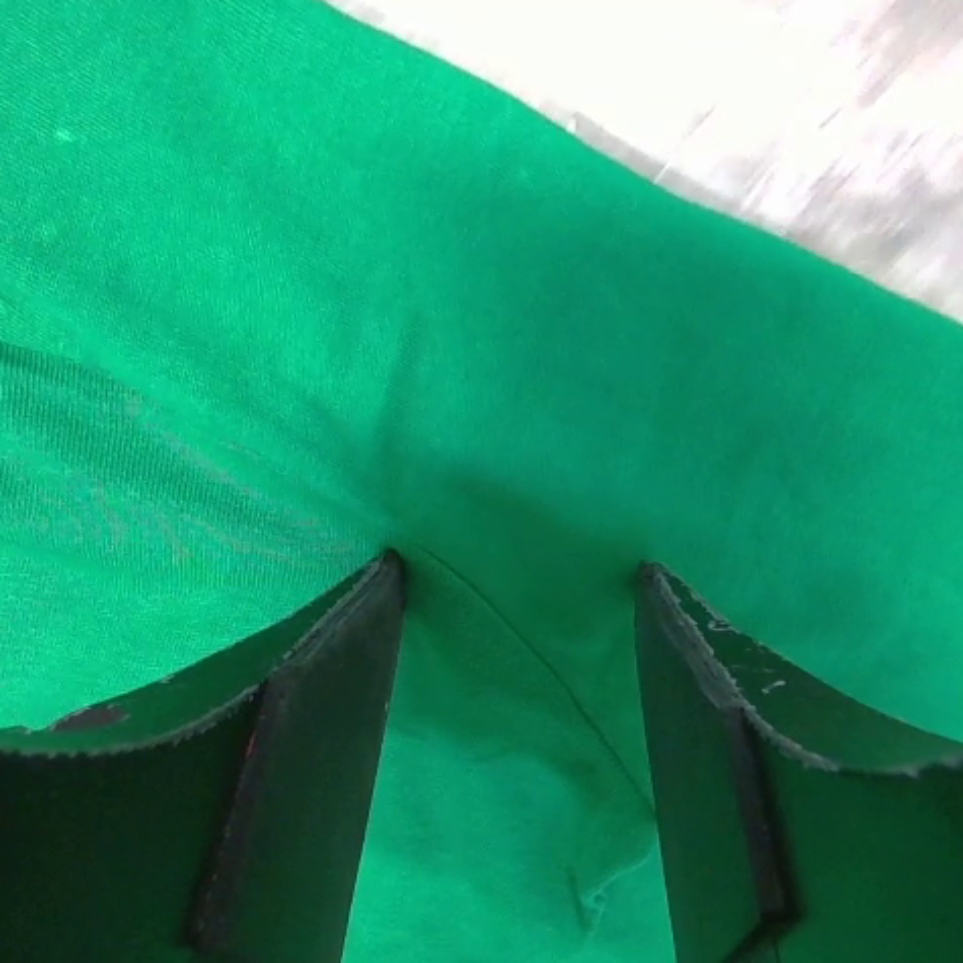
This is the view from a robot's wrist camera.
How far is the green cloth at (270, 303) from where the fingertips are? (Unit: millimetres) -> 65 mm.
